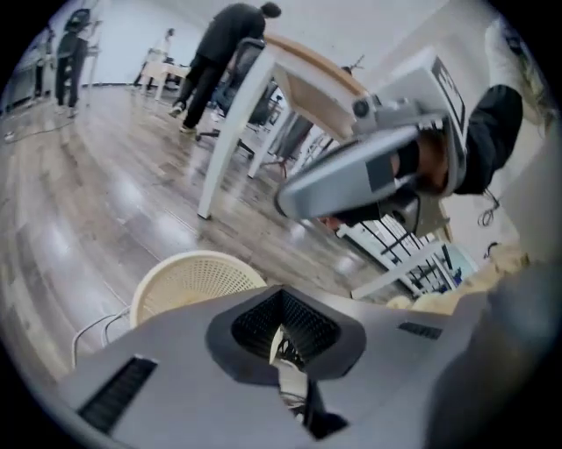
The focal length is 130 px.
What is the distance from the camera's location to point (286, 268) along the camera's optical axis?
69.9cm

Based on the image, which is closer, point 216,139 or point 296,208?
point 296,208

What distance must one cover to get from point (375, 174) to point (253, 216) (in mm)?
808

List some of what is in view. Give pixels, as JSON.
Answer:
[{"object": "dome", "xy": [189, 280]}]

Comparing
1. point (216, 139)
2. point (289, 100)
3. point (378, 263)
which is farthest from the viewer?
point (378, 263)

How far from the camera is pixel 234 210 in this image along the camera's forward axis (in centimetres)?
77.7

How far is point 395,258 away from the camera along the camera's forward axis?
163.3 cm

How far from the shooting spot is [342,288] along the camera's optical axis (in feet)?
2.759

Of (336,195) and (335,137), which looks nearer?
(336,195)

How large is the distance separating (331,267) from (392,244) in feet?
4.266

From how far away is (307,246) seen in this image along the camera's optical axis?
948mm

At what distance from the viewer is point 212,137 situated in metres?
1.345

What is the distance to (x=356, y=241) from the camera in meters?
1.449

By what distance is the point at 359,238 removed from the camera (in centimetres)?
147.9

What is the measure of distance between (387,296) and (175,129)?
2.961 meters

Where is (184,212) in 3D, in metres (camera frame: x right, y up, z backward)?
(-0.466, 0.046, -0.557)

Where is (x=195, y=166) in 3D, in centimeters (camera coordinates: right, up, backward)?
(-62.6, 41.1, -82.5)

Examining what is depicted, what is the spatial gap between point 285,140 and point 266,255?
1158 millimetres
